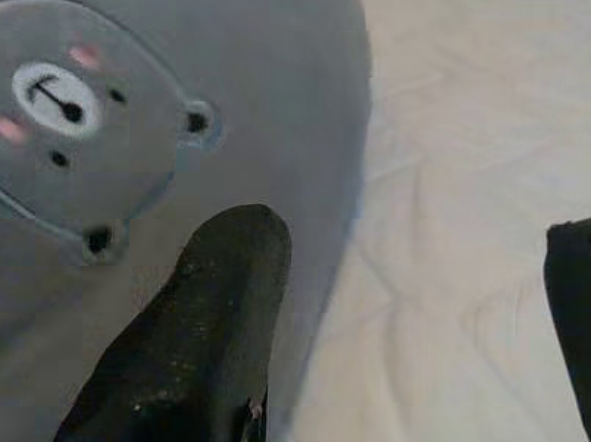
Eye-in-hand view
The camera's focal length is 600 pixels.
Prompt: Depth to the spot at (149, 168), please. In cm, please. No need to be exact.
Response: about 20 cm

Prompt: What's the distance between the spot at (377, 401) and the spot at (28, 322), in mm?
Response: about 174 mm

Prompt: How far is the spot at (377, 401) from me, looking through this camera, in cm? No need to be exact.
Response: about 30 cm

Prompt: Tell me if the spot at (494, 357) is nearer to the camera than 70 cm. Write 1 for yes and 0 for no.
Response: 1

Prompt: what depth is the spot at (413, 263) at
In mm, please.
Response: about 357 mm

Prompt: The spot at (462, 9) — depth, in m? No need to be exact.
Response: about 0.59 m

